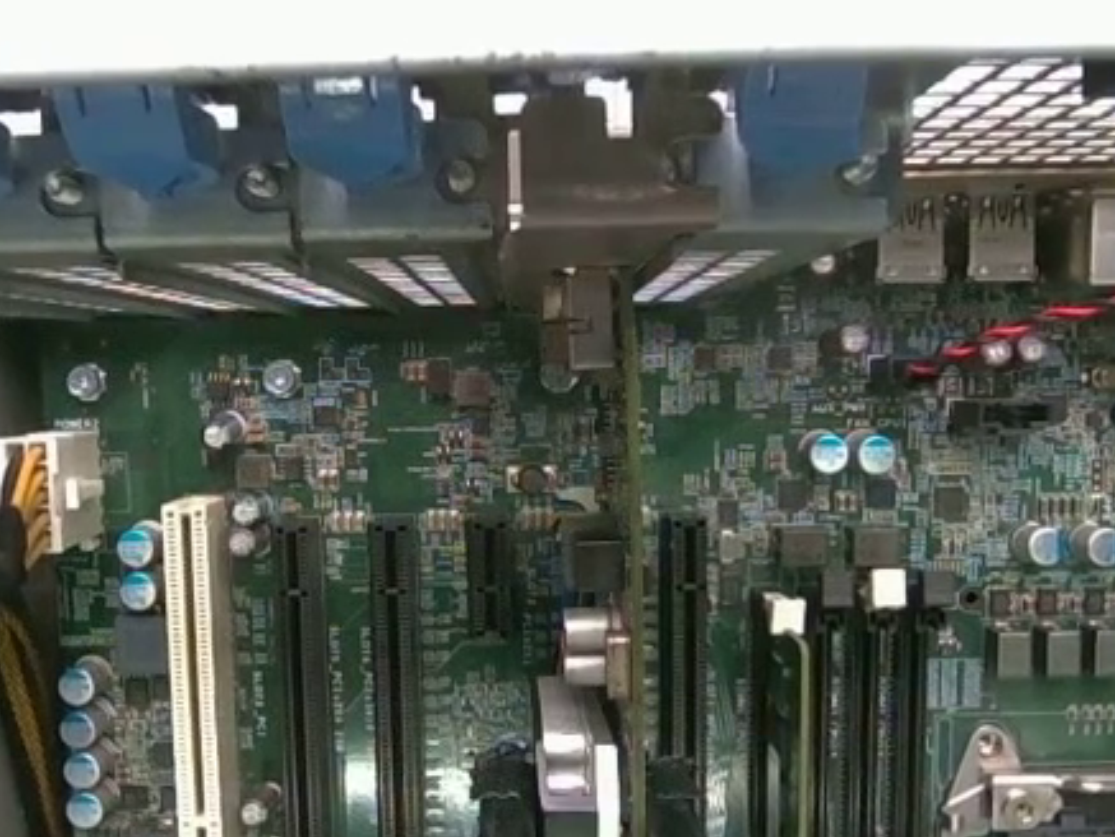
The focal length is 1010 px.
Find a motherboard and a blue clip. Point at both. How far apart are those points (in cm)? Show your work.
Motherboard: pixel (1049, 549), depth ~ 21.3 cm
Blue clip: pixel (149, 141), depth ~ 9.2 cm
Gap in the image plane ~ 15.4 cm
Depth gap = 21.3 - 9.2 = 12.1 cm
Distance = sqrt(gap in the image plane**2 + depth gap**2) = sqrt(15.4**2 + 12.1**2) = 19.6 cm
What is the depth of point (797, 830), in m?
0.216
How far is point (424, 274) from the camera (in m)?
0.139
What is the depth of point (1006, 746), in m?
0.218
